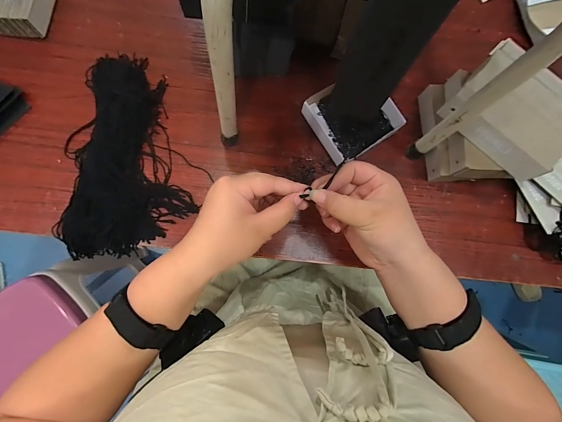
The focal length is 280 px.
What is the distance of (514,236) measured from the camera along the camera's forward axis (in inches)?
15.58

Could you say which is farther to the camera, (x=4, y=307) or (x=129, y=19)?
(x=4, y=307)

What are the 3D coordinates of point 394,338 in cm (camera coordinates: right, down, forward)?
(11.2, 12.5, 27.9)

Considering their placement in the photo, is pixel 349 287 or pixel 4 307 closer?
pixel 349 287

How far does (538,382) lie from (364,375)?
208mm

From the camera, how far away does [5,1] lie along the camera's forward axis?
0.361 meters

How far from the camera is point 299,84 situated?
39.1 centimetres

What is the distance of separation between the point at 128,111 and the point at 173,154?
0.239 feet

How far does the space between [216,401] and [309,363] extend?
0.071 metres

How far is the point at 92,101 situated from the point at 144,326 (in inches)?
12.06

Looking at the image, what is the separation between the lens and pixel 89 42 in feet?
1.298

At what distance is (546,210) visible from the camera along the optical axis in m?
0.369

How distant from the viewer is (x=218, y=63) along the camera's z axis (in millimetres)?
224

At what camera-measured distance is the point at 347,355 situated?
0.215 m

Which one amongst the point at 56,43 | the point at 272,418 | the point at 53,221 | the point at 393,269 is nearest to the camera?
the point at 272,418

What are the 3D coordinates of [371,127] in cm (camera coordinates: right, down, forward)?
(12.8, -11.7, 39.9)

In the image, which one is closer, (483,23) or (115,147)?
(115,147)

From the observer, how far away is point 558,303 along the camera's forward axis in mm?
1125

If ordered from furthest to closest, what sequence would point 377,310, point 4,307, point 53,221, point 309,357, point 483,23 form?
1. point 4,307
2. point 483,23
3. point 53,221
4. point 377,310
5. point 309,357

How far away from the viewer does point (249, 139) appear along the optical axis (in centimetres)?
39.1

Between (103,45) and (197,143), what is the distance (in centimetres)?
19.6

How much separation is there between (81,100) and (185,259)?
0.960 ft

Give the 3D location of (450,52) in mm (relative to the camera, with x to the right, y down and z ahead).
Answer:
(256, -238, 428)
